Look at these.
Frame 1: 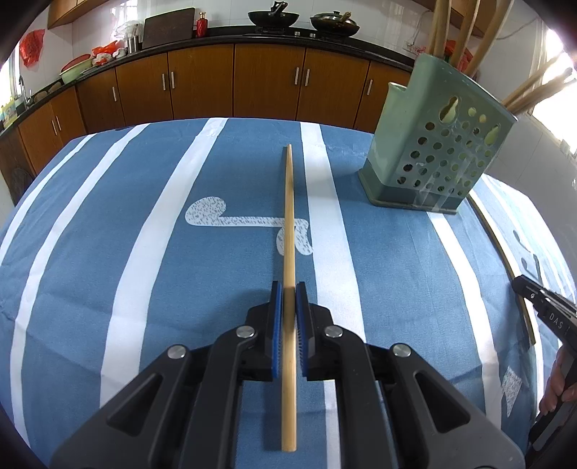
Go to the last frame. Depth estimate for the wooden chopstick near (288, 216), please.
The camera's distance to the wooden chopstick near (288, 216) comes out to 16 cm.
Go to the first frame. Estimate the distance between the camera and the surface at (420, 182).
The z-distance from the camera to the surface at (420, 182) is 18 cm.
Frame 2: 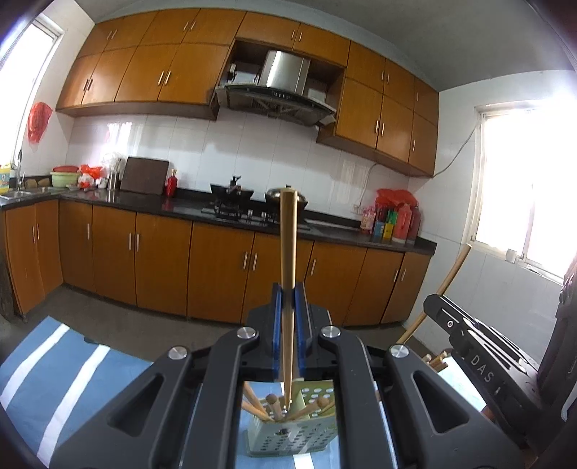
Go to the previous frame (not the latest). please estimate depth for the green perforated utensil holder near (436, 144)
The range from the camera to the green perforated utensil holder near (436, 144) is 14 cm.
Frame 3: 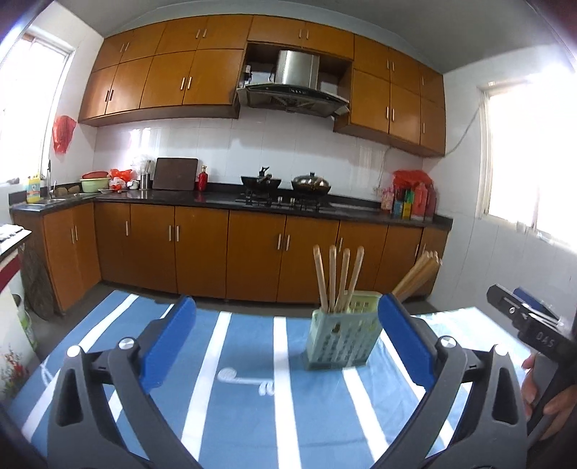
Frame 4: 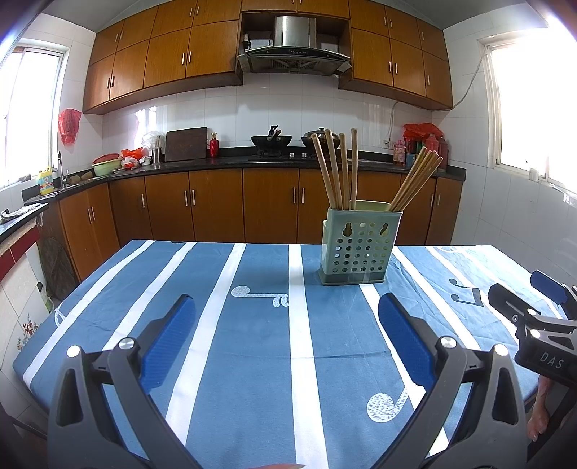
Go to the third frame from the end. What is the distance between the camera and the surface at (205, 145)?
The surface at (205, 145) is at a depth of 164 cm.
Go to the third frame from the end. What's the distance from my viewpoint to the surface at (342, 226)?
The surface at (342, 226) appears at a camera distance of 204 cm.
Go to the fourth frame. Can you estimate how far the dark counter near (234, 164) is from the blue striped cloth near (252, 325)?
The actual distance between the blue striped cloth near (252, 325) and the dark counter near (234, 164) is close to 129 cm.
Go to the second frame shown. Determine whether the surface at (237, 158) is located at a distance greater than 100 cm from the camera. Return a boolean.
True
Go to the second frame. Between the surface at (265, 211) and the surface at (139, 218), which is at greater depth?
Of the surface at (265, 211) and the surface at (139, 218), the one with the larger depth is the surface at (265, 211).
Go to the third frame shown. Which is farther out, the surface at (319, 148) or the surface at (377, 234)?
Comparing the surface at (319, 148) with the surface at (377, 234), the object at greater depth is the surface at (319, 148).
